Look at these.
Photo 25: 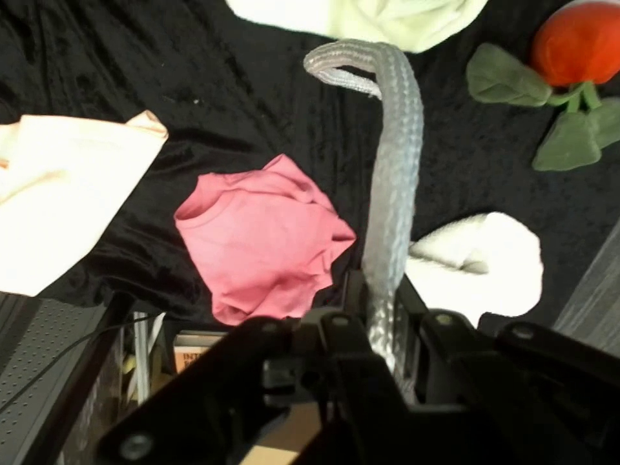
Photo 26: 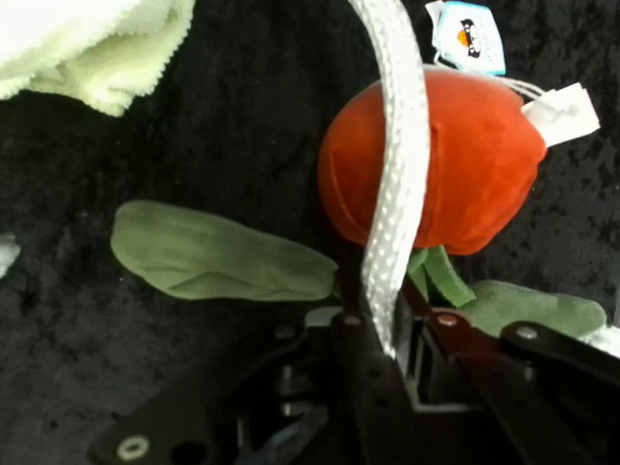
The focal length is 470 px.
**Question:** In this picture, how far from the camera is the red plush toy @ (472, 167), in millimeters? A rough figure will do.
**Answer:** 173 millimetres

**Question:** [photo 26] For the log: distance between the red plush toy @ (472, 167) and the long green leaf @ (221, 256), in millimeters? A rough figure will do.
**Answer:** 99 millimetres

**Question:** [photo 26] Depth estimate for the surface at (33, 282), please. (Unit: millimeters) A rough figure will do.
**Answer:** 183 millimetres

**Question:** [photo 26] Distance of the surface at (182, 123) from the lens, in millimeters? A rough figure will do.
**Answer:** 195 millimetres

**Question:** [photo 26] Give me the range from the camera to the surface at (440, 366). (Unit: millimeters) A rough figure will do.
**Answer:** 121 millimetres

